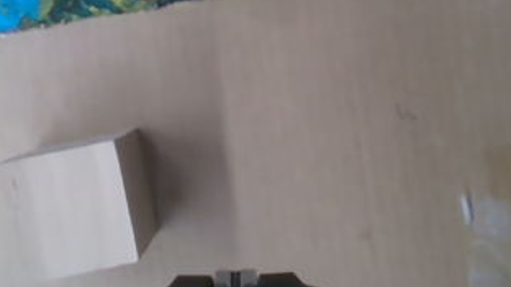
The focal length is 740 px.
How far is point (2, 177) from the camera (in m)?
0.418
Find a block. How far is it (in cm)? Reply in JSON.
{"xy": [85, 212], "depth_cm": 35.4}
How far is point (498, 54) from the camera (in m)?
0.407
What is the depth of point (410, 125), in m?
0.410
